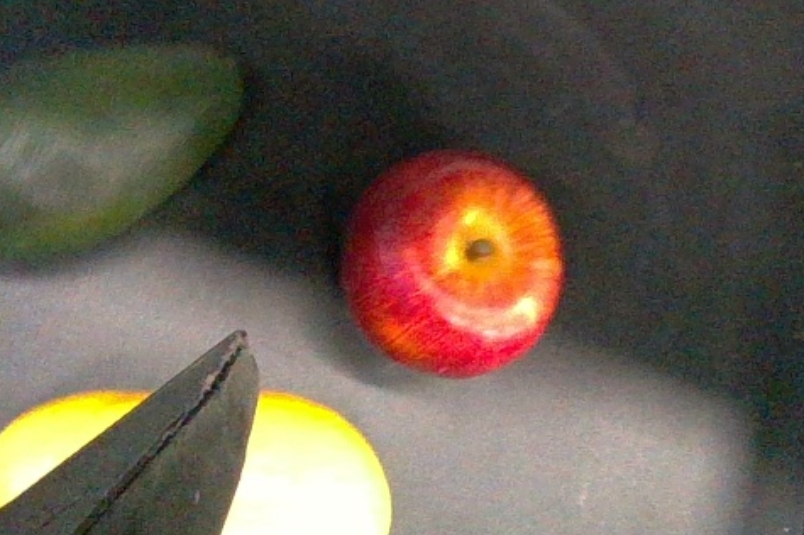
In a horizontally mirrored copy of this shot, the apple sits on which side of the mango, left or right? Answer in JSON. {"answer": "left"}
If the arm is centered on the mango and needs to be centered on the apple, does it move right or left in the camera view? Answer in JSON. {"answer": "right"}
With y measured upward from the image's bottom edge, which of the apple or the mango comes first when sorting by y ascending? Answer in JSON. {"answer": "the mango"}
